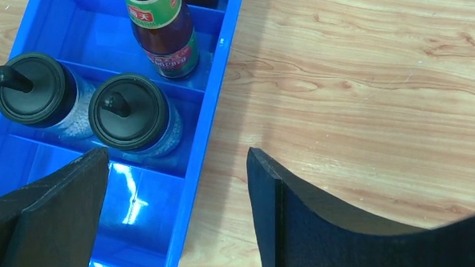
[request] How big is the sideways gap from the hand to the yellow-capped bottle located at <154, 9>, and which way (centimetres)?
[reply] Left: 2.0 cm
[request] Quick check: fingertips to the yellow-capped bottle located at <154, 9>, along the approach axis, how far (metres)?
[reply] 0.130 m
